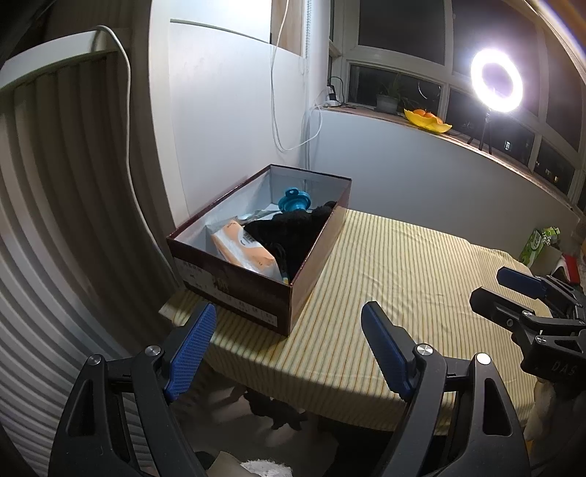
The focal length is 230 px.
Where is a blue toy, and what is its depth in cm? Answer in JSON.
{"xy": [294, 203], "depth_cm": 40.2}
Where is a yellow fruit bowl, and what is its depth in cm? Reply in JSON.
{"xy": [427, 119], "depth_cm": 59.7}
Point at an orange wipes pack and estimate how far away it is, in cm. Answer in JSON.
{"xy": [244, 250], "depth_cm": 27.4}
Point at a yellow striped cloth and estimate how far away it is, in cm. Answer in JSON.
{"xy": [403, 272], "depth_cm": 36.7}
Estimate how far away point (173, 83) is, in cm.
21.5
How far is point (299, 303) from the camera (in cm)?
27.6
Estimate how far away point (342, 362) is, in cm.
24.6
